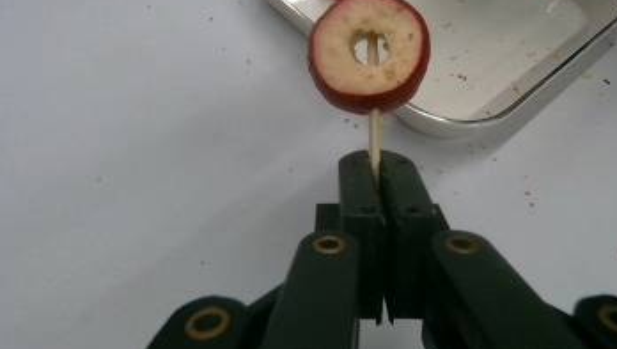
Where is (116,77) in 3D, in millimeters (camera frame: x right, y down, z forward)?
(-82, -42, 169)

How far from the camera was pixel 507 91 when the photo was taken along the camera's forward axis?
16.5cm

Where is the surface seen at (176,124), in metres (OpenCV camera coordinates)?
(-0.052, -0.020, 0.157)

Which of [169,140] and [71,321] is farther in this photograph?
[169,140]

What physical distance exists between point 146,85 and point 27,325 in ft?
0.313

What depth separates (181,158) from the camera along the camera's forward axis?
14.9cm

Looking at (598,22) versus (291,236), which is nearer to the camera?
(291,236)

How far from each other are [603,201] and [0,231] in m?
0.217

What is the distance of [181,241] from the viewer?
133 mm

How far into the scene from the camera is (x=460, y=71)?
0.170 meters

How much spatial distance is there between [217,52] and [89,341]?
0.122 metres

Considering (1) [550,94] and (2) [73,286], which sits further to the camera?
(1) [550,94]

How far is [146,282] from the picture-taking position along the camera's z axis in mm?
126

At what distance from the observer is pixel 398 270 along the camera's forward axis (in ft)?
0.241

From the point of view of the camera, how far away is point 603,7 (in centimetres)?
18.4

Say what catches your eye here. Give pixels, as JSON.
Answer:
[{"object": "skewer", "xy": [371, 139]}]

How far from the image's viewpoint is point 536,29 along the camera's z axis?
0.186m

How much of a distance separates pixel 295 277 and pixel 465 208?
0.321 feet
